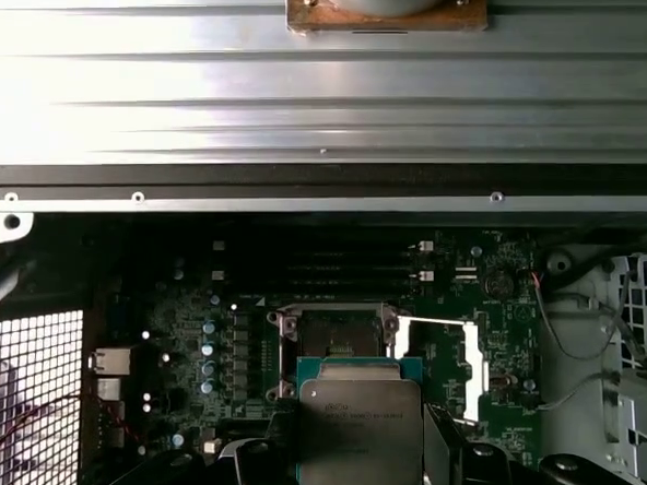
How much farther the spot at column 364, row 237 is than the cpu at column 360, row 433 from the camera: 16.4 centimetres.
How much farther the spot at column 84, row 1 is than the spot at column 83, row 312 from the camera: 7.7 centimetres.
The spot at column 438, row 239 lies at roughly 31.1 centimetres from the camera.
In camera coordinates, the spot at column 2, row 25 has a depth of 35.1 centimetres.
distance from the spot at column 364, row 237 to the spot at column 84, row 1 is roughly 30.0 centimetres
